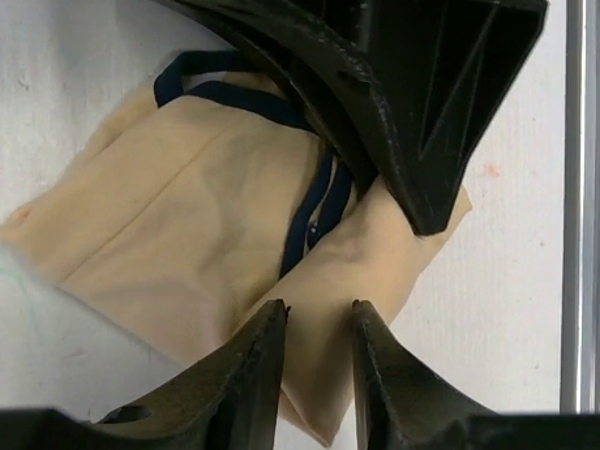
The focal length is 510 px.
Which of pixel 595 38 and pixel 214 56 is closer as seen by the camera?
pixel 214 56

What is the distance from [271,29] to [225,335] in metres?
0.092

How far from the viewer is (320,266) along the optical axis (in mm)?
155

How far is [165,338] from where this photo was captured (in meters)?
0.156

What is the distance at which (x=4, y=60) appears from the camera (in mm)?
143

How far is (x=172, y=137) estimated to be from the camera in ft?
0.498

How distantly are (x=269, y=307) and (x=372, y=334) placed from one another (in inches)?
1.41

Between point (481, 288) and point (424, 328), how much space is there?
0.110 feet

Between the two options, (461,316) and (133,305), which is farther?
(461,316)

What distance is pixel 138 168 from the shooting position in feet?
0.489

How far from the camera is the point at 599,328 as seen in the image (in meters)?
0.244

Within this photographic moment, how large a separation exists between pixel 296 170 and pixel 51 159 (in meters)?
0.072

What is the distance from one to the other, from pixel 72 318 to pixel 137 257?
0.027 m

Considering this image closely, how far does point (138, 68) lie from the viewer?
156mm

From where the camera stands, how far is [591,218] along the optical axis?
23.8 cm

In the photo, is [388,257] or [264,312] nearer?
[264,312]

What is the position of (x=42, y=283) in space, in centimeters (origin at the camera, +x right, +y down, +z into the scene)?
(-7.2, 1.7, 14.9)

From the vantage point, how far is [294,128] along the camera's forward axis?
17.2 centimetres

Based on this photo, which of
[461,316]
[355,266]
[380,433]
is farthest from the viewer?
[461,316]

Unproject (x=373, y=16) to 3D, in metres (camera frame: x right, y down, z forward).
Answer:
(0.016, -0.046, 0.110)

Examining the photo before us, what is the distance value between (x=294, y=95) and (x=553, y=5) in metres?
0.149

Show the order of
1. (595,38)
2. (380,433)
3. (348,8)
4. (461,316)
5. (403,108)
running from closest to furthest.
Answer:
(380,433), (348,8), (403,108), (461,316), (595,38)

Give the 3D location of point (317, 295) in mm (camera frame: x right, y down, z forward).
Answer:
(5, 21, 149)
